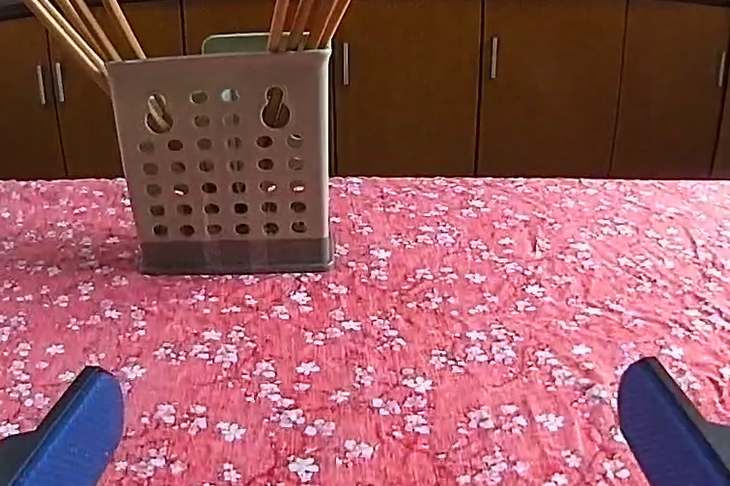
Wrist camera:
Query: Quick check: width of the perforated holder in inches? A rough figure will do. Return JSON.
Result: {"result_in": 5}
